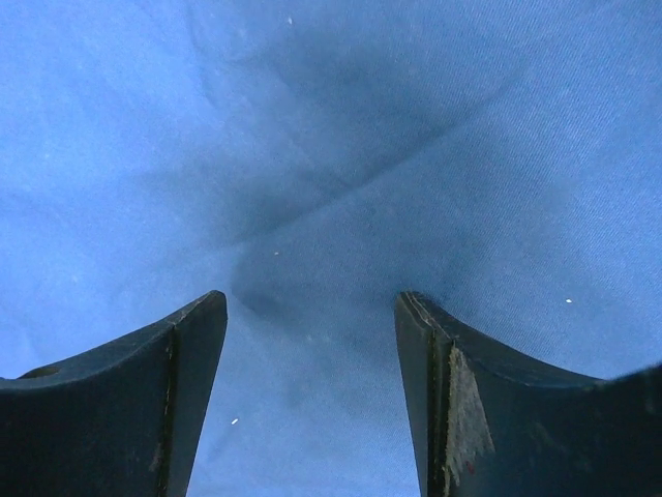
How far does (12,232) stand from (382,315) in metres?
0.162

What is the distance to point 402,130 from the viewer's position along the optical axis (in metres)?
0.124

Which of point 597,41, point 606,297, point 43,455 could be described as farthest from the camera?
point 606,297

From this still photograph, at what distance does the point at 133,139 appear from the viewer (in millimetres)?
144

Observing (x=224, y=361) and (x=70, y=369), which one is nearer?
(x=70, y=369)

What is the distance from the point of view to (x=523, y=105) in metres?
0.114

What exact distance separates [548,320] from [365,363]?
0.226 ft

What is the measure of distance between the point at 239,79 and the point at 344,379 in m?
0.120

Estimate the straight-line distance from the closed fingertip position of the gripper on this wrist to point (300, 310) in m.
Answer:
0.012

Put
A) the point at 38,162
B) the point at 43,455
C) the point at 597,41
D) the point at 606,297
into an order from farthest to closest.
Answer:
the point at 38,162, the point at 606,297, the point at 597,41, the point at 43,455

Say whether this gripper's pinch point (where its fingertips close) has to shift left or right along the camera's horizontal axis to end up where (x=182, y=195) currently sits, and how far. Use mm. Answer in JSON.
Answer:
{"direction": "left", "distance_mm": 47}

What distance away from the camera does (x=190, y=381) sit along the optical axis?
108 mm

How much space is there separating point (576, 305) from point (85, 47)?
185 mm

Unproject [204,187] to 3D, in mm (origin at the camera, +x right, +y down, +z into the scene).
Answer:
(-46, -23, 146)

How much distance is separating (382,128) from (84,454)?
10.8 cm

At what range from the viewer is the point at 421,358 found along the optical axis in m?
0.110

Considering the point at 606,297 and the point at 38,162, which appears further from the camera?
the point at 38,162

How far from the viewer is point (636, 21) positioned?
101 millimetres

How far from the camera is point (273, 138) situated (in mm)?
133

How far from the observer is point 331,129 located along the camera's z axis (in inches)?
5.05

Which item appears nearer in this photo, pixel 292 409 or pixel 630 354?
pixel 630 354

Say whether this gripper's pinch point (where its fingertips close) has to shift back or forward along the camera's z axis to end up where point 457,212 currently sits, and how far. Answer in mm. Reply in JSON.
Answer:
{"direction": "back", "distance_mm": 19}

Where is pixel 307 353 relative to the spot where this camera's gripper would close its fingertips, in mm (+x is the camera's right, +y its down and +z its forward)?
(-2, 25, 18)

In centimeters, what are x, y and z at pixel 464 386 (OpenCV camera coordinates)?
(2.6, 2.6, 7.8)

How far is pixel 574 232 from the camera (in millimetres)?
125

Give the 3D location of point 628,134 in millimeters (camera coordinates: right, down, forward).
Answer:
(82, -33, 112)
